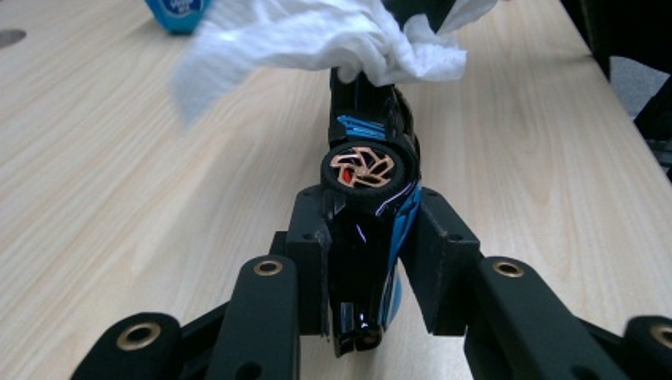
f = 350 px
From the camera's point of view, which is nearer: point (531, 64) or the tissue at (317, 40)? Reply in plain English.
The tissue at (317, 40).
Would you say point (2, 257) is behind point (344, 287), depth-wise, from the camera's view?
yes
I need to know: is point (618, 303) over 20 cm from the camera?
no
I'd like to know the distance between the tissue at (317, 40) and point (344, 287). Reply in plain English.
Looks like 6.5 cm.
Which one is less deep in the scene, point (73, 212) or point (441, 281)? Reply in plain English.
The closer one is point (441, 281).
